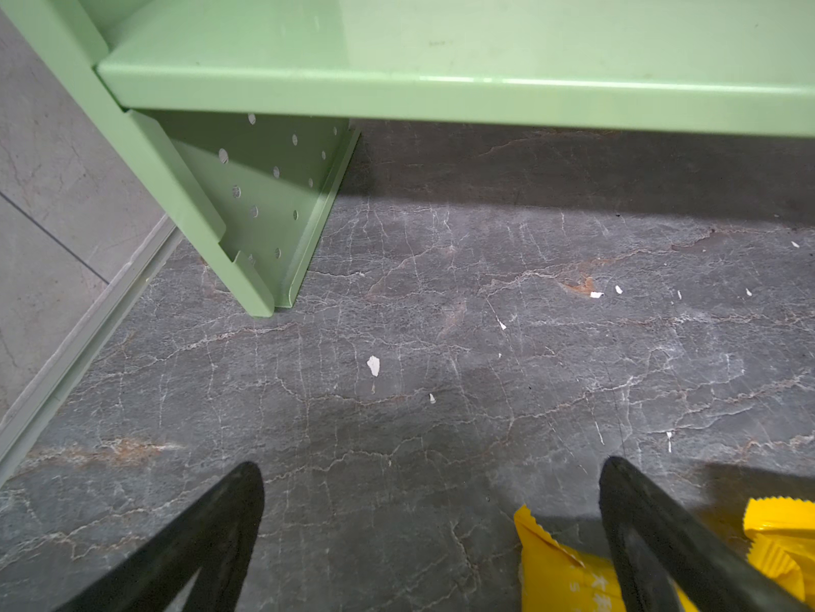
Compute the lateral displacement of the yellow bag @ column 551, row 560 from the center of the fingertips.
right 4.0 centimeters
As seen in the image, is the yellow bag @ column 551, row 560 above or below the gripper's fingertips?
below
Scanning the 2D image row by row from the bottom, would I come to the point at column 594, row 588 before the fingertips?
yes
